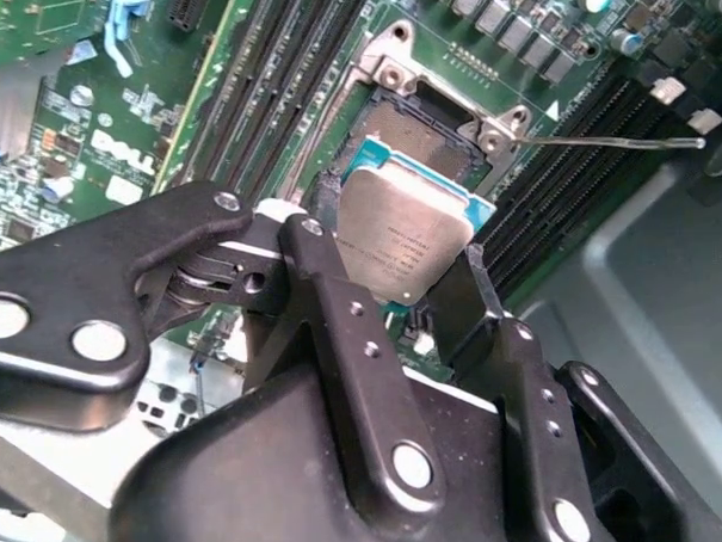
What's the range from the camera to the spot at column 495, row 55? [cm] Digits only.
17.0
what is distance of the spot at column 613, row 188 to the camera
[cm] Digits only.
19.8
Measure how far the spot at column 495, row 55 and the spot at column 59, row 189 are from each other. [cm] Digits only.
18.4
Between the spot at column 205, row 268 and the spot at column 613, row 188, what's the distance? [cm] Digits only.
17.4
